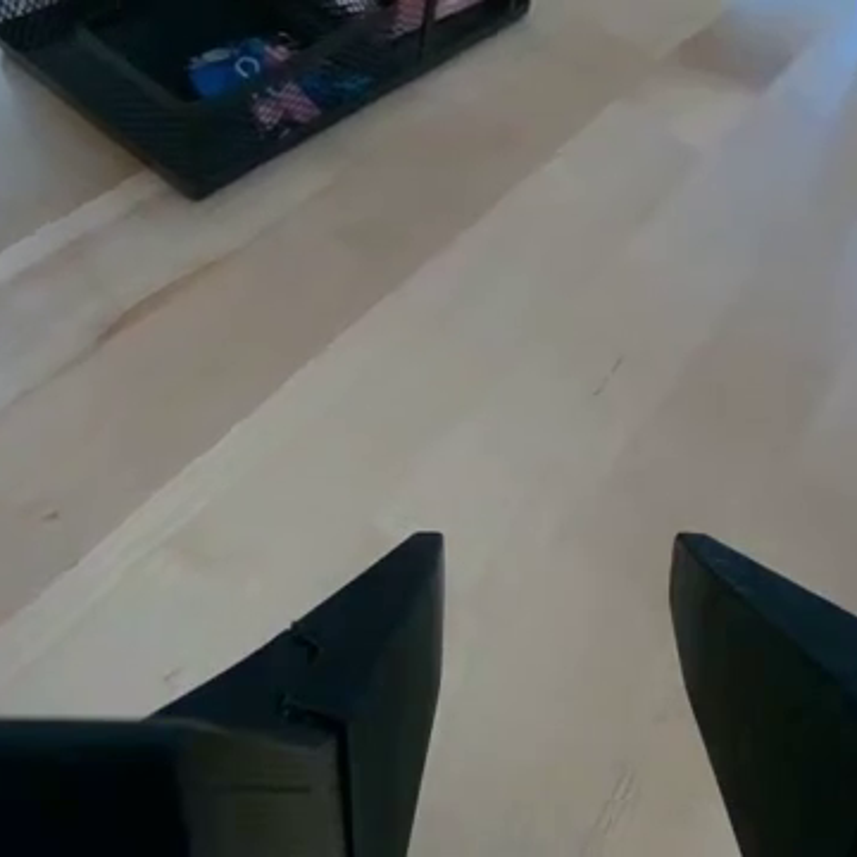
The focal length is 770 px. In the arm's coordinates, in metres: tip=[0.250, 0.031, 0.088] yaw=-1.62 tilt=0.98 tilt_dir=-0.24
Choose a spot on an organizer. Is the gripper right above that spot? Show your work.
Organizer: pixel (341, 72)
Where the gripper would land: (401, 735)
Offset right in the image: about -0.040 m
Offset up in the image: about 0.227 m
Image right, in the arm's axes = (cos(yaw), sin(yaw)) = (cos(-1.62), sin(-1.62)) = (-0.049, -0.999)
Image up, in the arm's axes = (-sin(yaw), cos(yaw)) = (0.999, -0.049)
Move = offset right * image right + offset up * image up = -0.040 * (-0.049, -0.999) + 0.227 * (0.999, -0.049) = (0.229, 0.029) m
Target = tip + move = (0.250, 0.031) + (0.229, 0.029) = (0.479, 0.060) m
Length of the move = sqrt(0.229^2 + 0.029^2) = 0.231 m
Lined up (within 0.02 m)? 0.231 >= 0.02, so no
